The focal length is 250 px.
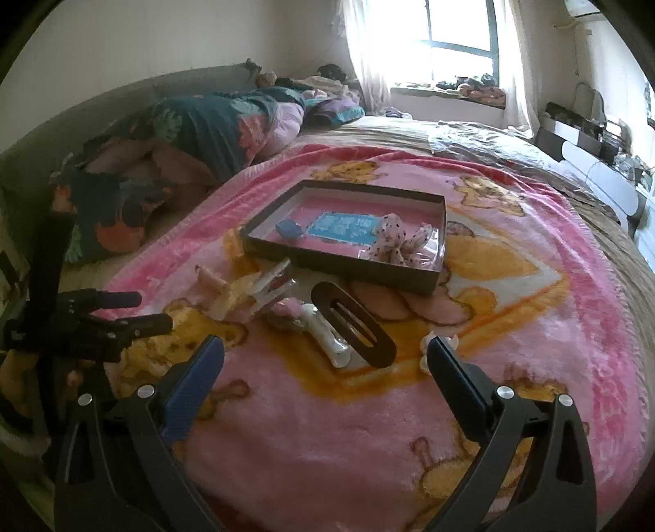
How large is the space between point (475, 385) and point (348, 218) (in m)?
0.390

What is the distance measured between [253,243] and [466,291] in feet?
1.019

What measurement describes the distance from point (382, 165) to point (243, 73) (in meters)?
1.826

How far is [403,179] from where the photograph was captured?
1.892 ft

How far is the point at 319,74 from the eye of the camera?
2116 millimetres

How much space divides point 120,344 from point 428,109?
9.830ft

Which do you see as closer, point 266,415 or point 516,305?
point 266,415

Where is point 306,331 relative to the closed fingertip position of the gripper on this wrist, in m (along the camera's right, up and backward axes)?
(-0.021, -0.030, -0.132)

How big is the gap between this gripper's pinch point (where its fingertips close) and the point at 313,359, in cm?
12.1

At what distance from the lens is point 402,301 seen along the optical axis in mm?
292

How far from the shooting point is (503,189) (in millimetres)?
518

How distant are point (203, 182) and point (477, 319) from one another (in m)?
0.734

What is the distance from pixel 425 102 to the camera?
2130 mm

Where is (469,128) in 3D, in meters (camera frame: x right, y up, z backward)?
(0.916, 0.887, -1.214)

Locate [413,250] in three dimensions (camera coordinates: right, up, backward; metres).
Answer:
(0.119, 0.025, -0.325)

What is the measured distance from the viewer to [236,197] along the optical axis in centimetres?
58.6

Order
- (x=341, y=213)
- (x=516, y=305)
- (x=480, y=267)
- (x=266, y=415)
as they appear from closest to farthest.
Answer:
(x=266, y=415)
(x=516, y=305)
(x=480, y=267)
(x=341, y=213)

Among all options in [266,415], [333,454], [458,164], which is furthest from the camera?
[458,164]

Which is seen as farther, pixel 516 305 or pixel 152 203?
pixel 152 203

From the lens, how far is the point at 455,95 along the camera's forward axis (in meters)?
1.944

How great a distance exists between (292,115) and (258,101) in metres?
0.356

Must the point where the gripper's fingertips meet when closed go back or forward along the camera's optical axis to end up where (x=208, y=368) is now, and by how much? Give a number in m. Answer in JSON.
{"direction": "back", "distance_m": 0.035}

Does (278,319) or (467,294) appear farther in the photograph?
(467,294)

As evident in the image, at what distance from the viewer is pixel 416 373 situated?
0.215m

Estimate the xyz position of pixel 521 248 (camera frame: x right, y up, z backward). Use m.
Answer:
(0.344, 0.036, -0.339)

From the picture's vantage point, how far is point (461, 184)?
1.780 feet

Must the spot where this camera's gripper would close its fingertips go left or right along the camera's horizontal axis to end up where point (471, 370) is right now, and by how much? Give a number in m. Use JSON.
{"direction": "right", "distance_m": 0.056}
